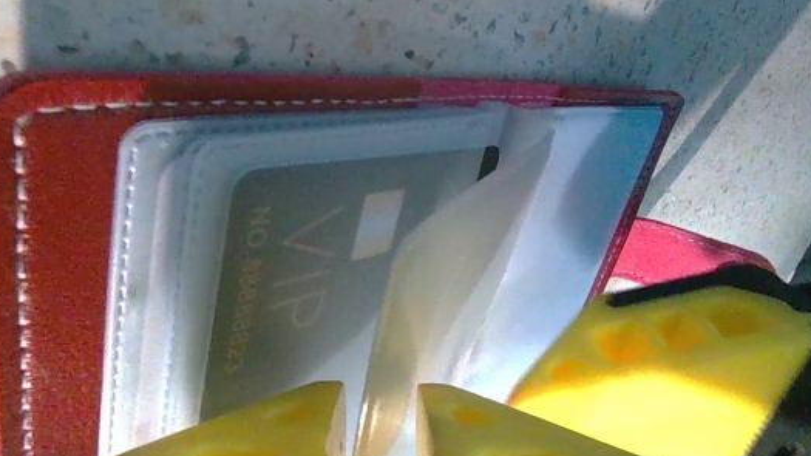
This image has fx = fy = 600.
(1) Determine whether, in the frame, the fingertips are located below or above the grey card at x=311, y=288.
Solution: Below.
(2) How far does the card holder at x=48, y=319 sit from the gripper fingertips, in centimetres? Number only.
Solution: 5
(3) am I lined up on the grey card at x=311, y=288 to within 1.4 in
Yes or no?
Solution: Yes.
